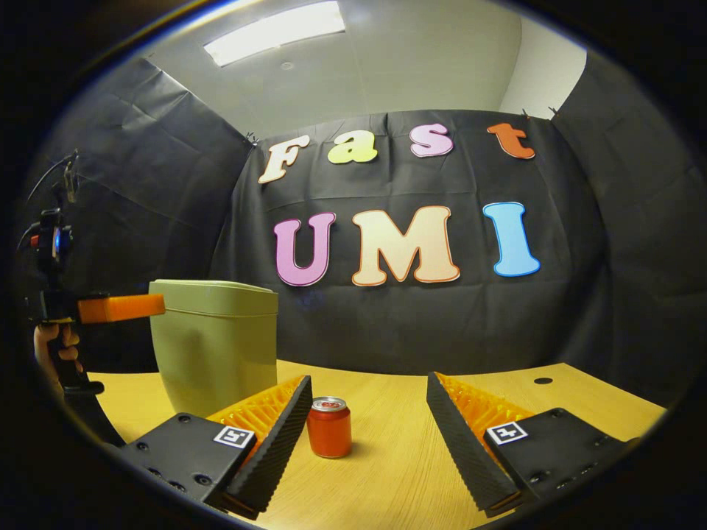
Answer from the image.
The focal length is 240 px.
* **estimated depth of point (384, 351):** 75.9 centimetres.
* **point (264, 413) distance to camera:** 8.6 centimetres.
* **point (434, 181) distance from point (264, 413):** 95.1 centimetres.
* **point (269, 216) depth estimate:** 105.4 centimetres.
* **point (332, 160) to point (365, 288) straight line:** 71.0 centimetres.
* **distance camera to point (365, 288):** 82.7 centimetres.
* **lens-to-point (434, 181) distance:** 83.7 centimetres.
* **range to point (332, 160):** 103.2 centimetres.
